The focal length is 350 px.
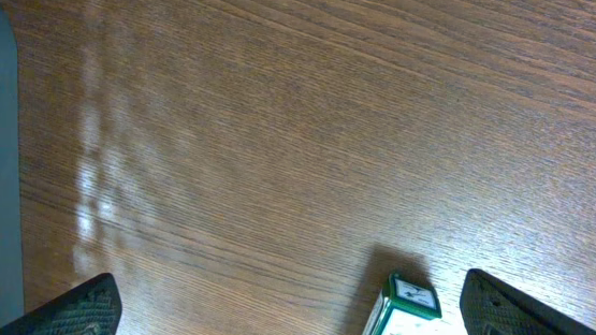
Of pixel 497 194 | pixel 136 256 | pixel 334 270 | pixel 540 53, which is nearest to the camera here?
pixel 540 53

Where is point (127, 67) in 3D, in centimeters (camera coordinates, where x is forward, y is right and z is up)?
(20.7, -10.3, 6.1)

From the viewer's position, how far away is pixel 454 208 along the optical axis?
0.20 meters

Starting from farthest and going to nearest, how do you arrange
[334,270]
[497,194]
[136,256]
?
[136,256], [334,270], [497,194]

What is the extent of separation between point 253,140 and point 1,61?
16.1 centimetres

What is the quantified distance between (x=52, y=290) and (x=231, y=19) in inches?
10.20

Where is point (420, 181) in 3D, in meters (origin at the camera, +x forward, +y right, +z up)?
(0.202, 0.071, -0.008)

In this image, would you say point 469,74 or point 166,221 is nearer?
point 469,74

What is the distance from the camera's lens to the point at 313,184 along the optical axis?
0.21 meters

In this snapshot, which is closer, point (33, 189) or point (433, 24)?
point (433, 24)

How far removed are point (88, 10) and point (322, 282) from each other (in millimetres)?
222

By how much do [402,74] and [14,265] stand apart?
310 millimetres

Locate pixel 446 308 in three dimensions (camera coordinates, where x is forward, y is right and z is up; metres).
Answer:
(0.226, 0.096, -0.092)

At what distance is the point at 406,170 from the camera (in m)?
0.20

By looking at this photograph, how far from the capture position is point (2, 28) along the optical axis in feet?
0.67

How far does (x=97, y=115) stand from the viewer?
0.725 feet

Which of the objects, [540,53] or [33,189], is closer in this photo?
[540,53]

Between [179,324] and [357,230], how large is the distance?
6.31 inches

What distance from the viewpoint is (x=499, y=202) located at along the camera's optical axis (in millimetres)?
199

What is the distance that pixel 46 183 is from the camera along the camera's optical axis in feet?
0.80

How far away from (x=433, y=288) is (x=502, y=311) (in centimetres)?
15.6

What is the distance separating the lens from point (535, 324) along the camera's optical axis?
6.8 centimetres

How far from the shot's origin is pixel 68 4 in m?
0.20
